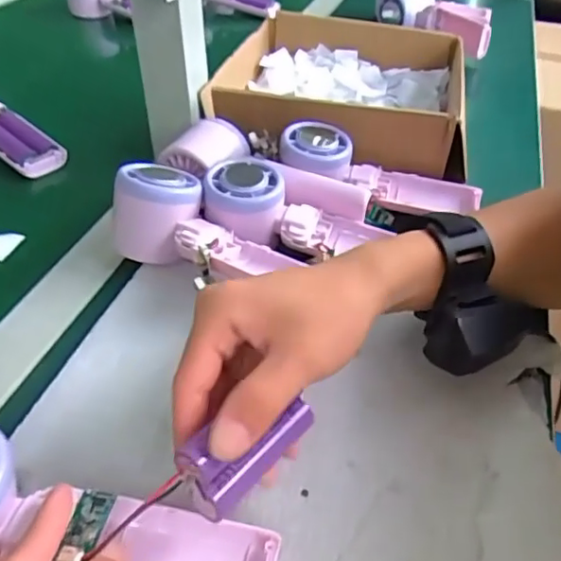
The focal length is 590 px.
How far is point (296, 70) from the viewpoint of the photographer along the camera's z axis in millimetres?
606

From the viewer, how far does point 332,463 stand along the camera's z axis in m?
0.30

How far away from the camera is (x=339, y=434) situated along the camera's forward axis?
12.35 inches

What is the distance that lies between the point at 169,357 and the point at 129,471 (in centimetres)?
7.2

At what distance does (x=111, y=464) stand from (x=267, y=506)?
84 mm

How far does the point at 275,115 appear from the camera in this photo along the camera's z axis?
47.6 cm

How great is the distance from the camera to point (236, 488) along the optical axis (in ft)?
0.83

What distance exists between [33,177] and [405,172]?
31.0cm

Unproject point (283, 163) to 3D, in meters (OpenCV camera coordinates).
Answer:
(0.003, -0.088, 0.441)

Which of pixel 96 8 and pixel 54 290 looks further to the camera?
pixel 96 8

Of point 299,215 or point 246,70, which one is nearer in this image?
point 299,215

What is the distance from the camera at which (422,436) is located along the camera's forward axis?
1.025 ft

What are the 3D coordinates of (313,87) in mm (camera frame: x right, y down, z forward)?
(34, -195, 587)

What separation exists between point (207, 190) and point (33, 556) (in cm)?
25.0

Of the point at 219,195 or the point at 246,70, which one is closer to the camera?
the point at 219,195

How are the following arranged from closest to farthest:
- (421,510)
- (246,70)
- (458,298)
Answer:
(421,510) → (458,298) → (246,70)

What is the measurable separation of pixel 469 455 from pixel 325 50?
45.7 cm

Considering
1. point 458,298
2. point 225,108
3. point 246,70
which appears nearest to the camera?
point 458,298

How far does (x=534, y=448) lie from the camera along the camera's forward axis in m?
0.30

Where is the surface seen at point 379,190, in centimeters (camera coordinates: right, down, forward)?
(7.9, -7.1, 45.8)

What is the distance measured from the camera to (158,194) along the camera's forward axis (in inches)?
15.03

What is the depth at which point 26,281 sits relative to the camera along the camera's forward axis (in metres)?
0.44

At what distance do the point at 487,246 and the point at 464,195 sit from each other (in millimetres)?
160
